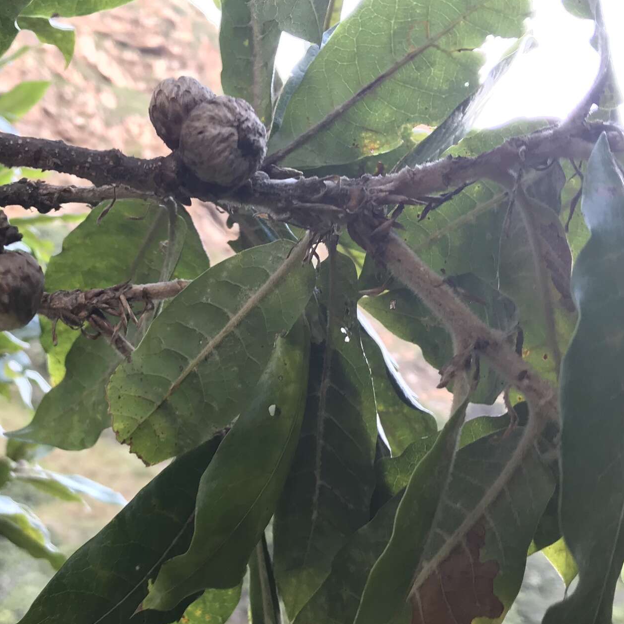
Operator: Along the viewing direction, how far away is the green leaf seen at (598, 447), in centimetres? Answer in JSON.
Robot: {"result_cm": 18.3}
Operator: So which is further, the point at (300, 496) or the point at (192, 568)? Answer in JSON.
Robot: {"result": "point at (300, 496)"}
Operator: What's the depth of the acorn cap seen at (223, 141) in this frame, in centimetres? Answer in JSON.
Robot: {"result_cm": 21.8}
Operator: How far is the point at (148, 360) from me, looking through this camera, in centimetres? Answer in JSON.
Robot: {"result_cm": 22.8}
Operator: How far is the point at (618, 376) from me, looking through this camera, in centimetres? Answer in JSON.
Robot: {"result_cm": 18.2}
